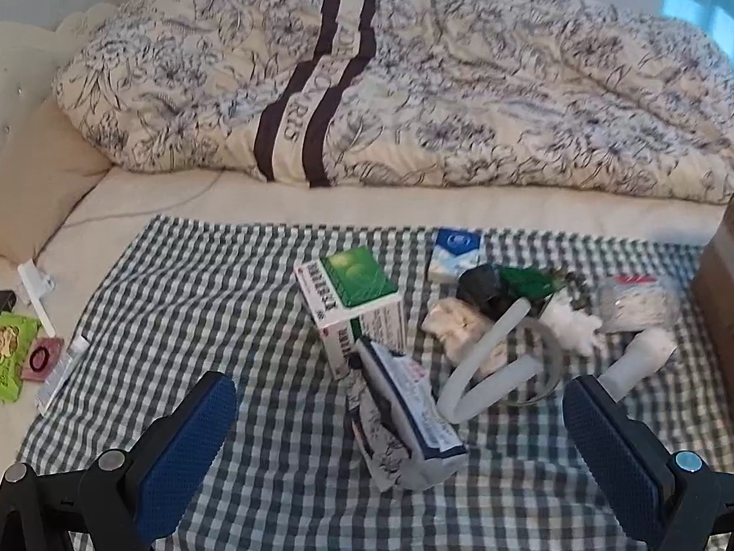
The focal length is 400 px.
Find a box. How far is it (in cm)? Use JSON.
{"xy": [351, 297], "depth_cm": 33.9}
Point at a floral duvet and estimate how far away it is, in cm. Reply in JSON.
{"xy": [290, 67], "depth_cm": 72.4}
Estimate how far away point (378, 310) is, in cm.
33.3
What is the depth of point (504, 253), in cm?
48.0
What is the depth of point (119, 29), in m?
0.609
